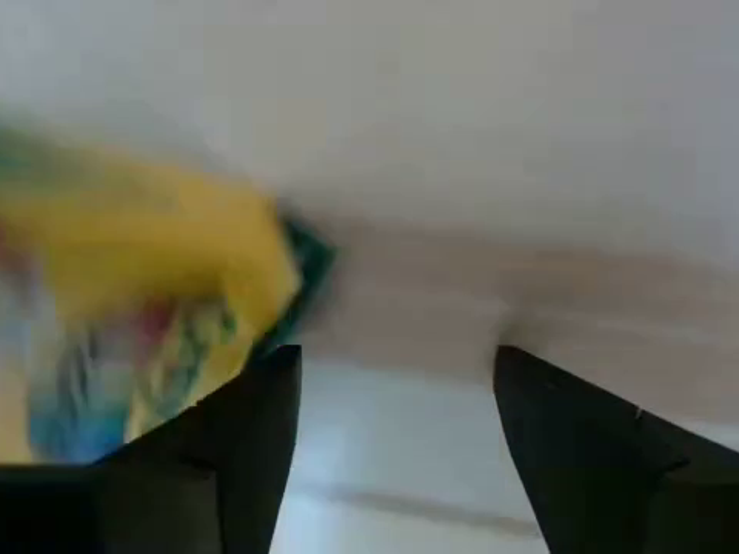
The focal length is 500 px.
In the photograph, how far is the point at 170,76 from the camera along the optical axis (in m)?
0.10

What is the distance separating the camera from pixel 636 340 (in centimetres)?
11.3

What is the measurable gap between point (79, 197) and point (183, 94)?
1.39 inches

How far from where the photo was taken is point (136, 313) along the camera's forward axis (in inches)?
4.73

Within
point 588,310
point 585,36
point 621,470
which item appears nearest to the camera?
point 621,470

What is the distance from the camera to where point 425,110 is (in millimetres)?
97

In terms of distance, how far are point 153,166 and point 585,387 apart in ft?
0.31

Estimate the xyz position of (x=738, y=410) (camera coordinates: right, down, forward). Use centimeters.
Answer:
(8.5, 3.1, 11.7)

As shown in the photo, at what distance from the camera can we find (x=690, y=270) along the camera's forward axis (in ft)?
0.34

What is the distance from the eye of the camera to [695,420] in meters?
0.12

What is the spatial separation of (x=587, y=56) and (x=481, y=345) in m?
0.06

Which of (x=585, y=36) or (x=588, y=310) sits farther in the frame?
(x=588, y=310)

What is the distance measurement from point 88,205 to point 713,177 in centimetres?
13.0

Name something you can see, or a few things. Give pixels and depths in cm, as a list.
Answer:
- crayon box [76,339]: 12.3 cm

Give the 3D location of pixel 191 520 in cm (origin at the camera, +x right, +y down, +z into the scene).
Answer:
(-1.9, 2.6, 5.3)

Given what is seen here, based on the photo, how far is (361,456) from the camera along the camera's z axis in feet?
0.44

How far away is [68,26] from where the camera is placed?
97mm

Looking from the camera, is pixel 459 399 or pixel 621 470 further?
pixel 459 399
